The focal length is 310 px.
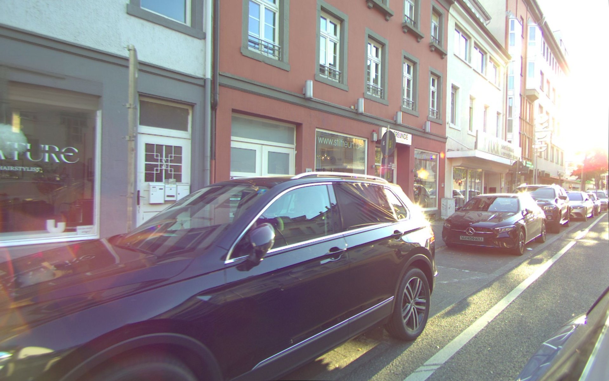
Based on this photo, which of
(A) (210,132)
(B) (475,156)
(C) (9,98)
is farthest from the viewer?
(B) (475,156)

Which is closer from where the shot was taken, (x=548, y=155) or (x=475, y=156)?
(x=475, y=156)

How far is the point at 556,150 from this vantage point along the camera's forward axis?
114 feet

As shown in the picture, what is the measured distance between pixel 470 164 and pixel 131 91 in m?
16.3

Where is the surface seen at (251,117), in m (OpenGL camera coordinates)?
(-1.20, 1.62, -7.69)

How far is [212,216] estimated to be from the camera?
2.63 metres

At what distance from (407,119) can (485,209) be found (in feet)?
16.3

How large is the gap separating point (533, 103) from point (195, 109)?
1182 inches

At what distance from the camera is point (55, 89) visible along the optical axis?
4918 mm

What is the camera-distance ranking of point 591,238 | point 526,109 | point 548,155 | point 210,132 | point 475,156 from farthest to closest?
point 548,155, point 526,109, point 475,156, point 591,238, point 210,132

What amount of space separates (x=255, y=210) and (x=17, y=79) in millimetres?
4217

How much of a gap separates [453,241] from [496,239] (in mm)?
1033

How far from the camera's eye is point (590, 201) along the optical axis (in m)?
16.6

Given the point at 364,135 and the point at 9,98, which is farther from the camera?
the point at 364,135

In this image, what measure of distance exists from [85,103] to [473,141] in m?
17.5

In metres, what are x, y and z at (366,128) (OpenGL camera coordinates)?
(2.16, 1.83, -10.35)

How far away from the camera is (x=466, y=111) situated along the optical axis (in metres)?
16.3

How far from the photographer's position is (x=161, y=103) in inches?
241

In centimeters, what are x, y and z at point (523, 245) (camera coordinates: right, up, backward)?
(538, -136, -759)

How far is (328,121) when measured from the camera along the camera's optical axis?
9.09 metres

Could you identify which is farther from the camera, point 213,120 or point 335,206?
point 213,120

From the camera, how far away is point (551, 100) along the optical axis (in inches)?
1257

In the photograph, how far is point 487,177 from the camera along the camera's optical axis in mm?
21566
